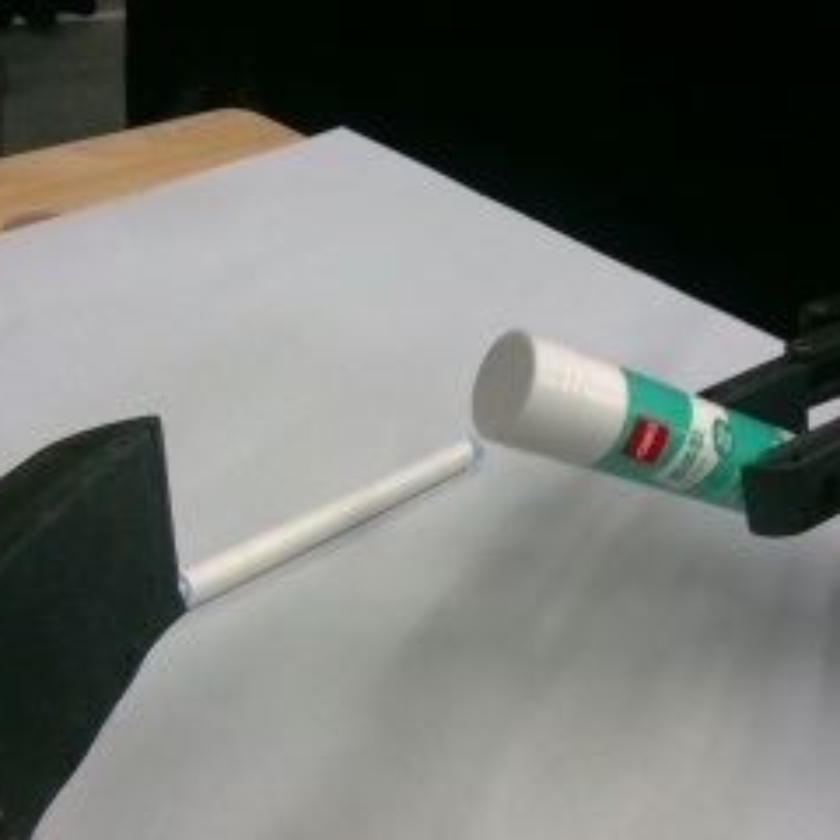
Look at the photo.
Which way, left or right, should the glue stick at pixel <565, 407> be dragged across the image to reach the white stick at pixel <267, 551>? Left.
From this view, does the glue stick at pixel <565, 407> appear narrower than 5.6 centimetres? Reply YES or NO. YES.
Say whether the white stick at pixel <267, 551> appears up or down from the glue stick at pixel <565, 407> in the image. Down.
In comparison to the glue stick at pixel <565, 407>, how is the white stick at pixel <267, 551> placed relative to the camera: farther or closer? Farther.
